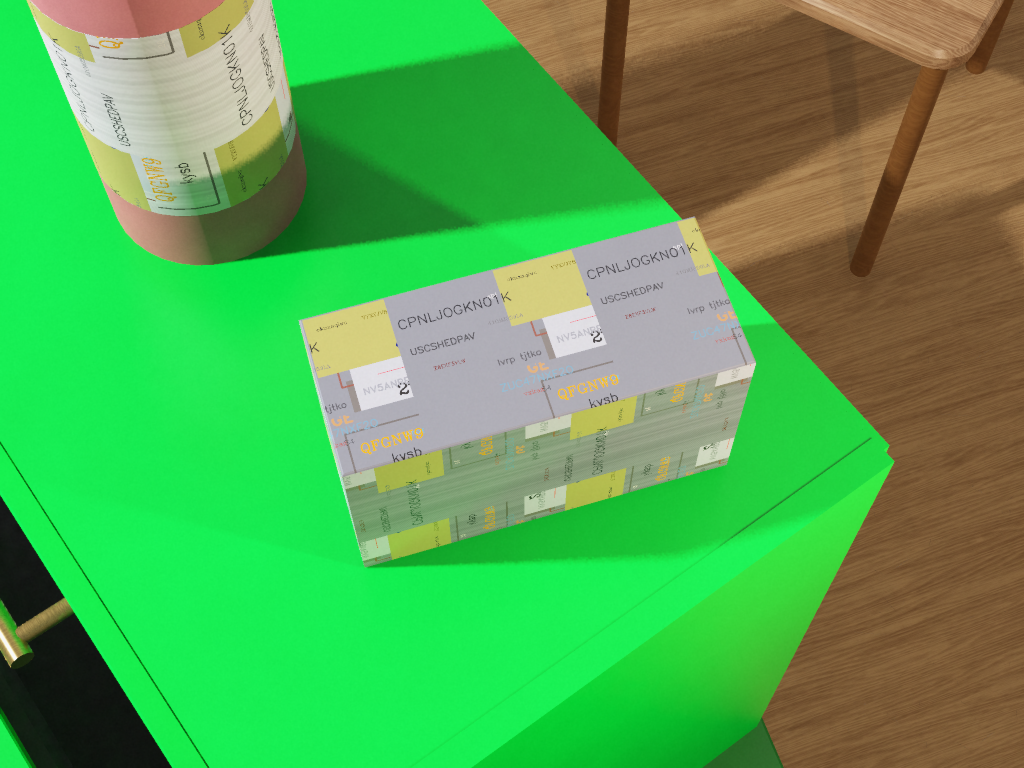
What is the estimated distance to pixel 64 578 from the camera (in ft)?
2.138

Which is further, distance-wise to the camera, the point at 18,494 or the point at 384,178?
the point at 384,178

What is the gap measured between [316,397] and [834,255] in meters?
1.517

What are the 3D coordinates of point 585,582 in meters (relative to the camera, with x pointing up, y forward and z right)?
(-0.079, 0.634, 0.029)

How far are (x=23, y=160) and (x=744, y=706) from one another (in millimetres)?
504

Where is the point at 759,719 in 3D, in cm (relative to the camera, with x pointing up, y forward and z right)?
(-21.4, 101.7, 15.8)

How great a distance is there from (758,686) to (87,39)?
1.751 feet

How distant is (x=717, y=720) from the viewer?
90.5 centimetres

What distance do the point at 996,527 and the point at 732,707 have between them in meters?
1.114

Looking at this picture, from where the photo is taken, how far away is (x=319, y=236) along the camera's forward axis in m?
0.707

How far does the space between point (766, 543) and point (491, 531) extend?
111 millimetres

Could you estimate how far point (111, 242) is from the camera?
70.6 centimetres

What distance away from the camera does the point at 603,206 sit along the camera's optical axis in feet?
2.341

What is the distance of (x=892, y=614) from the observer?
6.133ft

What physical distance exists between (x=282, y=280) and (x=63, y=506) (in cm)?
13.5

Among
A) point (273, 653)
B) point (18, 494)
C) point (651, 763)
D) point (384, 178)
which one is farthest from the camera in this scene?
point (651, 763)

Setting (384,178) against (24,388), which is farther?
(384,178)

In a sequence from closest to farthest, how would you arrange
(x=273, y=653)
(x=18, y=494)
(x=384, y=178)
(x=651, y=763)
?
(x=273, y=653)
(x=18, y=494)
(x=384, y=178)
(x=651, y=763)

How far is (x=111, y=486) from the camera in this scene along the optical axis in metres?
0.653

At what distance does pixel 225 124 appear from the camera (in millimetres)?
621

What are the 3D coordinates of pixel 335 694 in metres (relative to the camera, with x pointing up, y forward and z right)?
(-0.120, 0.614, -0.068)

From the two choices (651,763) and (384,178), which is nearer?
(384,178)

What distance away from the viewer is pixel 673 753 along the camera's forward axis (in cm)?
89.7
